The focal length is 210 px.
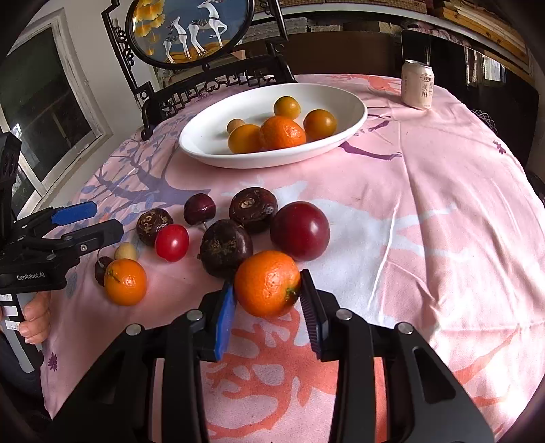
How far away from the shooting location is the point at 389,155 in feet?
0.636

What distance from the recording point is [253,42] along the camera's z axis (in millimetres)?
860

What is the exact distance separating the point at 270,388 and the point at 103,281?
0.168 m

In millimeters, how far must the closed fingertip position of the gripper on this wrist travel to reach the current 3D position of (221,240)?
43

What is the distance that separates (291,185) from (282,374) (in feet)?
0.506

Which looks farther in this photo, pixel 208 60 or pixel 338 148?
pixel 208 60

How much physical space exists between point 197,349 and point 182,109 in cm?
57.4

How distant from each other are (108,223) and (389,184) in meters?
0.237

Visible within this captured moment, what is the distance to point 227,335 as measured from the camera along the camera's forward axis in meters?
0.080

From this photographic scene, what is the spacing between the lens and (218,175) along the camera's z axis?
22.8 centimetres

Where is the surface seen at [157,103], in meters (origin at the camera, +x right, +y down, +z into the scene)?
(-0.289, -0.306, 0.418)

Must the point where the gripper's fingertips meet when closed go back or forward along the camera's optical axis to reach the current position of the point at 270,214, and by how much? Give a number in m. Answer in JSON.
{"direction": "forward", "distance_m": 0.029}

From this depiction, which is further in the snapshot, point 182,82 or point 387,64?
point 387,64

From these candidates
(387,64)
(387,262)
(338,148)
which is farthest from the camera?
(387,64)

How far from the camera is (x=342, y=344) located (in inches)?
2.53

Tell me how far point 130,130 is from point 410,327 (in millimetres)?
1559

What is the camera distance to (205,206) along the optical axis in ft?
0.561

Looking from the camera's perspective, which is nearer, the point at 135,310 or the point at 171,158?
the point at 135,310

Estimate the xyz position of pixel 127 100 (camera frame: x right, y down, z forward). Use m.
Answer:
(-0.941, -0.809, 0.976)

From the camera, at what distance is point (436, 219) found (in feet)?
0.433

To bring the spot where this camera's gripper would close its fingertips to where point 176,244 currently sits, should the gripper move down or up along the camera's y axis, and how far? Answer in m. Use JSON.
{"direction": "up", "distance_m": 0.019}

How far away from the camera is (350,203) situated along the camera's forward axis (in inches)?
6.50

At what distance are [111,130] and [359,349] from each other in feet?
4.910

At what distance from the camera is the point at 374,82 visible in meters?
0.380

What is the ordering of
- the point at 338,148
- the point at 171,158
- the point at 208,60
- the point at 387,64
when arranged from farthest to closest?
the point at 387,64 → the point at 208,60 → the point at 171,158 → the point at 338,148

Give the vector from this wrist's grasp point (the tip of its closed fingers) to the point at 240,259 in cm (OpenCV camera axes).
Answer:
(-2.0, -1.3, 0.4)

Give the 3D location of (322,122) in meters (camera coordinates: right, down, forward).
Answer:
(0.055, -0.105, 0.200)
